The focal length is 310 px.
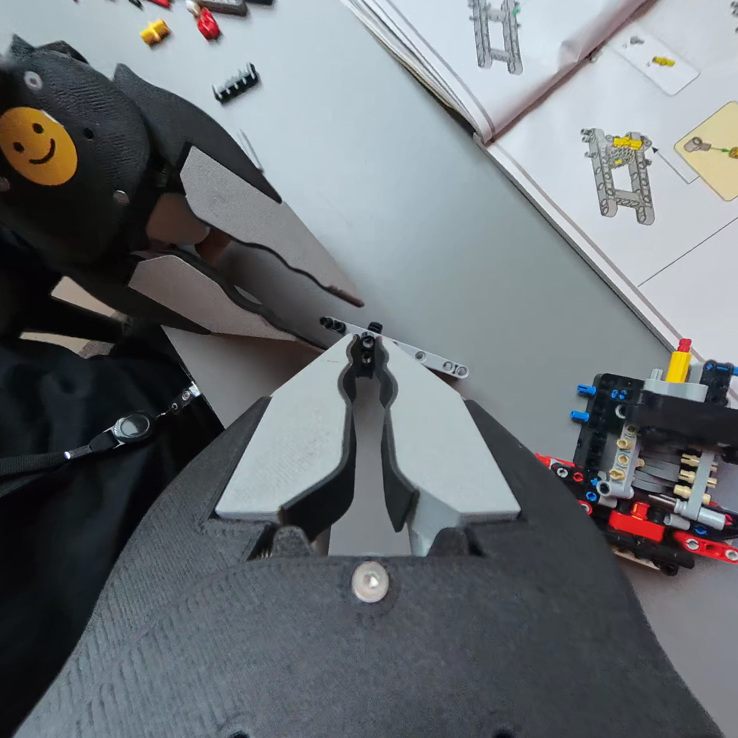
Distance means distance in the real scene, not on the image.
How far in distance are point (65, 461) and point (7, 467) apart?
1.21 inches

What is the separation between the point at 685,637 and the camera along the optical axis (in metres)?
0.178

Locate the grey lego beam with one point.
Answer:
[433,360]

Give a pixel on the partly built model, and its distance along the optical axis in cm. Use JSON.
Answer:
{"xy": [655, 451], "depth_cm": 15.5}

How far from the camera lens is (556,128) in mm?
186

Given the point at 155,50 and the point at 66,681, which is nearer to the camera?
the point at 66,681

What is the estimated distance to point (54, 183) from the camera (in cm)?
12.5

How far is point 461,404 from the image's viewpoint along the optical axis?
9.4cm

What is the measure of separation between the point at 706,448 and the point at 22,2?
0.676 meters

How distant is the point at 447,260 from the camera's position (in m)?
0.209

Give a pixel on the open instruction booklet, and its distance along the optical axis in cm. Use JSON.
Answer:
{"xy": [599, 100], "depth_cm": 18.0}

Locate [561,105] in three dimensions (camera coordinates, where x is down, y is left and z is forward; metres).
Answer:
(-0.158, -0.115, 0.185)

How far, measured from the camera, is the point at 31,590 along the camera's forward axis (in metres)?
0.220

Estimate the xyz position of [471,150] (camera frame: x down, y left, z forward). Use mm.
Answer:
(-143, -68, 204)

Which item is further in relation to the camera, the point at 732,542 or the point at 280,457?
the point at 732,542

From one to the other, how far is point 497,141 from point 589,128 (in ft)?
0.164

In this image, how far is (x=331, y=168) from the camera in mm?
230

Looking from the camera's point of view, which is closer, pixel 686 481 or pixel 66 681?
pixel 66 681

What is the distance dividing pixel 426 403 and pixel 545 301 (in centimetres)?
14.6

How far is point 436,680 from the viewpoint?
0.132 feet
